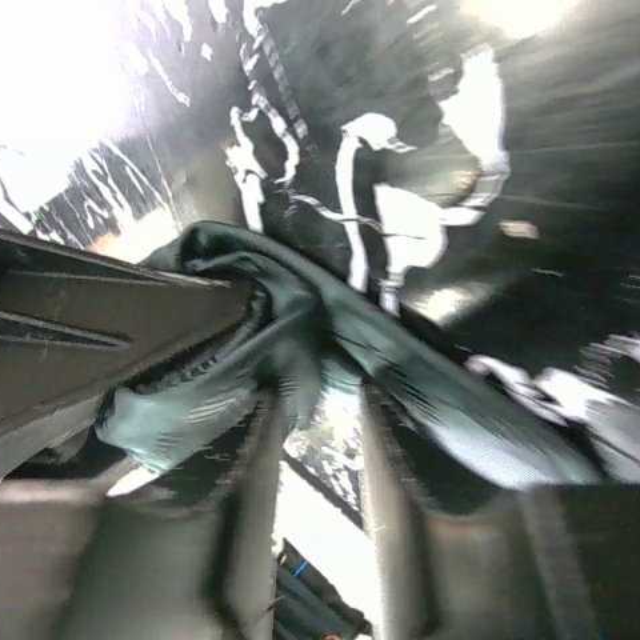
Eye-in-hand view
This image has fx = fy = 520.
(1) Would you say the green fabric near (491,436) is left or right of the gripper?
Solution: That's right.
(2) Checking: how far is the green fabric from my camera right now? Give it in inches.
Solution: Roughly 4.8 inches.
